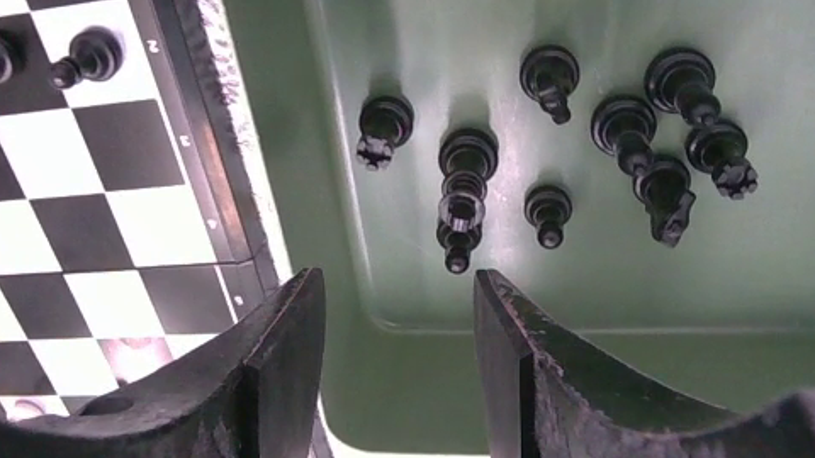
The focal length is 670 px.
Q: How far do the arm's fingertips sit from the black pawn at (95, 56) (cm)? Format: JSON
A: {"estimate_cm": 12}
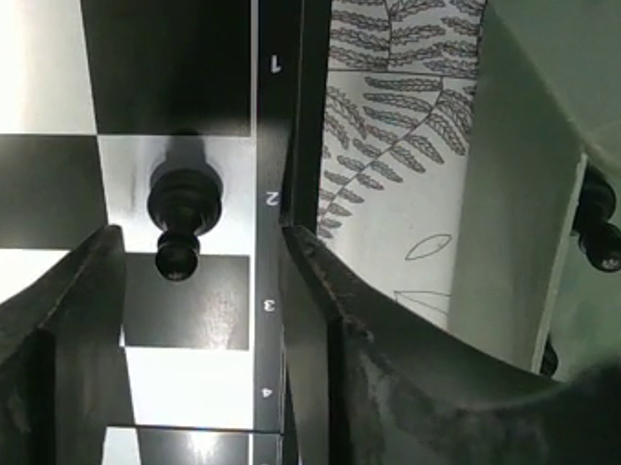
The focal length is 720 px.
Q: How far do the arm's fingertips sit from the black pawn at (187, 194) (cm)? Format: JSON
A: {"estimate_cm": 1}
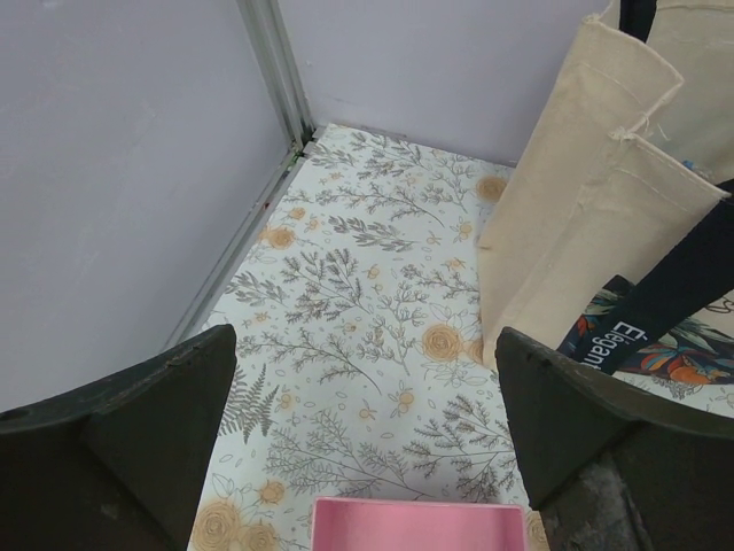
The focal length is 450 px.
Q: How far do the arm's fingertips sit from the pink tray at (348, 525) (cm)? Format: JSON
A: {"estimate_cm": 29}
